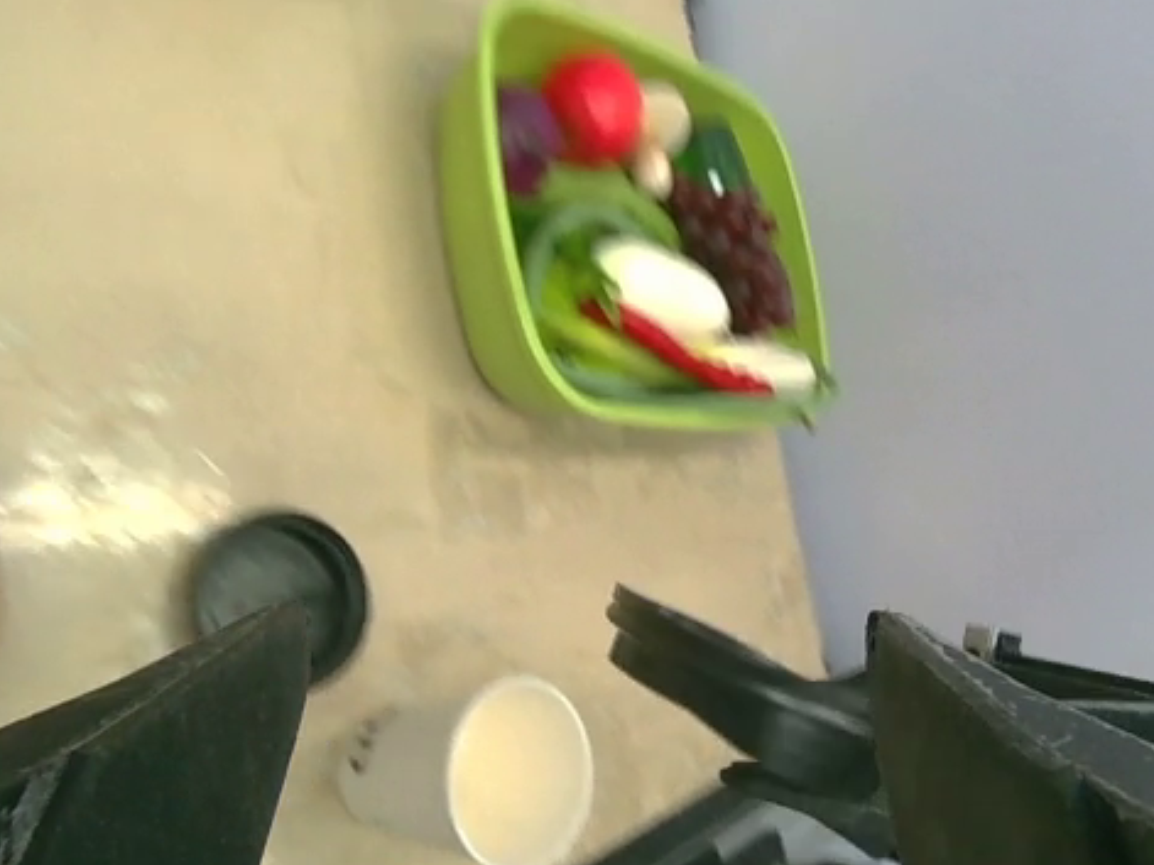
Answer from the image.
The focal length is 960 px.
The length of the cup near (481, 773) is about twelve centimetres.
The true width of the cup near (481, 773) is eight centimetres.
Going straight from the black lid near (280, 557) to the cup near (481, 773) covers fifteen centimetres.
